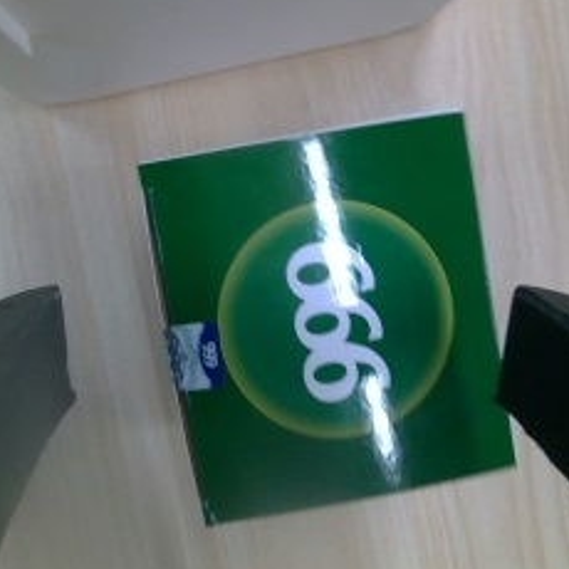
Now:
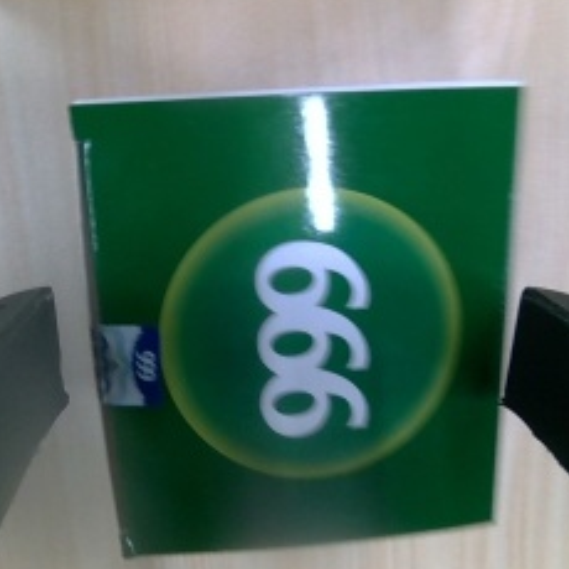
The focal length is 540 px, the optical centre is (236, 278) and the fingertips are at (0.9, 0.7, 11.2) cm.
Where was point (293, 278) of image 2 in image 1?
[314, 271]
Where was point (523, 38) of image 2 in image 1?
[479, 86]
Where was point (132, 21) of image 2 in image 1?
[163, 115]
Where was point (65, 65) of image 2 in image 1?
[113, 155]
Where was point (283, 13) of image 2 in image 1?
[280, 94]
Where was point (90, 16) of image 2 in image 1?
[130, 116]
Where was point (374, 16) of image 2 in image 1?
[354, 86]
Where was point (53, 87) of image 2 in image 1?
[105, 173]
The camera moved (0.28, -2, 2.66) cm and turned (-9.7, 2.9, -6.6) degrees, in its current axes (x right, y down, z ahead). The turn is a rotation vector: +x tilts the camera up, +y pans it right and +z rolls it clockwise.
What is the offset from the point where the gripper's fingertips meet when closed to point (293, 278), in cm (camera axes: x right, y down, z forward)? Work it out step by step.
Same point in image 1: (314, 271)
Lens distortion: small
Corrected for the turn = (314, 271) rotated by (9.7, -2.9, 6.6) degrees = (293, 187)
Disparity in y = 187 - 278 = -91 px
Pixels from centre = 187 - 278 = -91 px
Depth = (focal length * move down - pixels from centre * move ahead) / disparity = (540 * (-2) - (-91) * 2.66) / (-91) = (-1080 - (-242.06)) / (-91) = -837.94 / (-91) = 9.2 cm
Right of the camera = (x - centre x) * depth / focal length = (293 - 236) * 9.2 / 540 = 1.0 cm
Down from the camera = (y - centre y) * depth / focal length = (278 - 278) * 9.2 / 540 = 0.0 cm
Offset = (right, down, depth) - fingertips = (1.0, 0.0, 9.2) - (0.9, 0.7, 11.2) = (0.1, -0.7, -2.0) cm
Between the fingers? maybe
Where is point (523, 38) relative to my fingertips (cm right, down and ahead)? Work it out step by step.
Same point in image 1: (479, 86)
Lens distortion: small
Corrected for the turn = (479, 86) rotated by (9.7, -2.9, 6.6) degrees = (490, 12)
Disparity in x = 490 - 523 = -33 px
Pixels from centre = 490 - 236 = 254 px
Depth = (focal length * move right - pixels from centre * move ahead) / disparity = (540 * 0.28 - 254 * 2.66) / (-33) = (151.2 - 675.64) / (-33) = -524.44 / (-33) = 15.9 cm
Right of the camera = (x - centre x) * depth / focal length = (523 - 236) * 15.9 / 540 = 8.5 cm
Down from the camera = (y - centre y) * depth / focal length = (38 - 278) * 15.9 / 540 = -7.1 cm
Offset = (right, down, depth) - fingertips = (8.5, -7.1, 15.9) - (0.9, 0.7, 11.2) = (7.6, -7.8, 4.7) cm
Between the fingers? no
